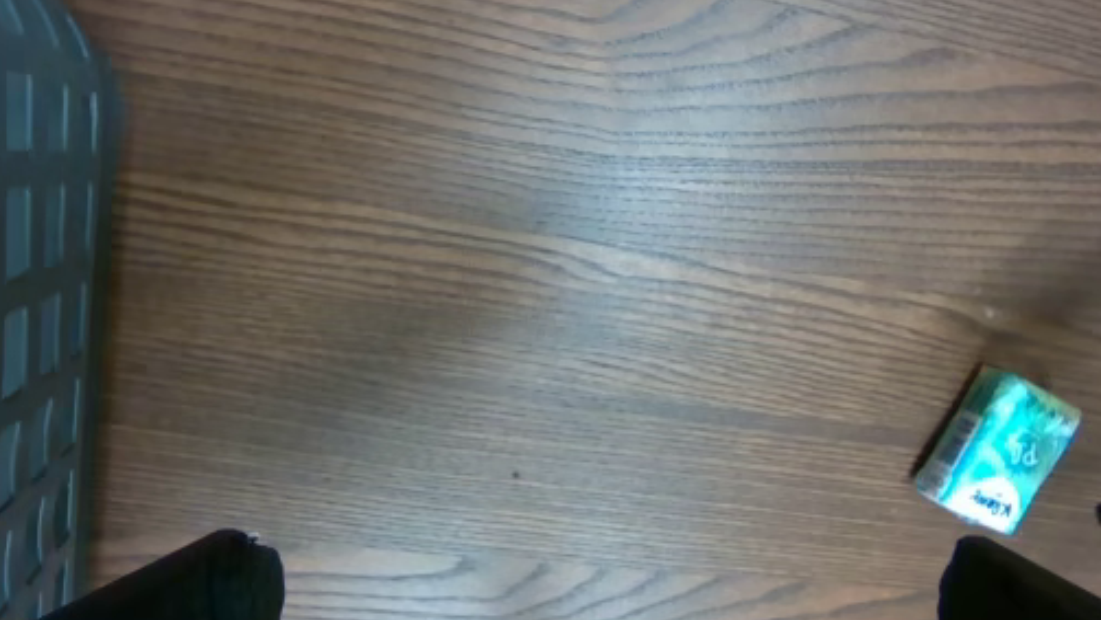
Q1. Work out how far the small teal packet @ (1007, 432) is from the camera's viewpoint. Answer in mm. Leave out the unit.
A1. 353

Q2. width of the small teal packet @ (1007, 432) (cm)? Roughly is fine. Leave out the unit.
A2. 6

